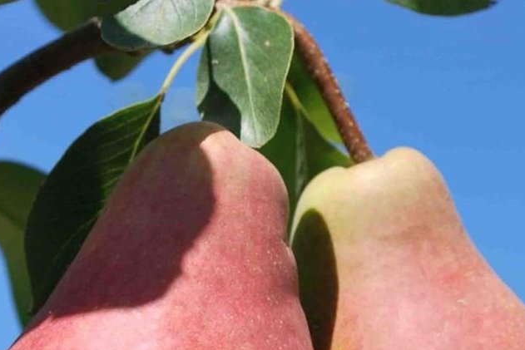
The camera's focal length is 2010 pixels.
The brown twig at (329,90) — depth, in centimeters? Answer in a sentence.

In camera coordinates, the brown twig at (329,90) has a depth of 45.3 cm.

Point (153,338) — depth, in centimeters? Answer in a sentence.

In camera coordinates, point (153,338) has a depth of 35.6 cm.

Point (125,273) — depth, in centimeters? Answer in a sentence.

In camera coordinates, point (125,273) has a depth of 37.7 cm.

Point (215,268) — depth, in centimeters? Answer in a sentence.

In camera coordinates, point (215,268) has a depth of 37.9 cm.

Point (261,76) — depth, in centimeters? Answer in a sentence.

In camera coordinates, point (261,76) has a depth of 42.6 cm.

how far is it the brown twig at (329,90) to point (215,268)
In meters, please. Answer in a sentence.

The distance of the brown twig at (329,90) from point (215,268) is about 0.091 m.

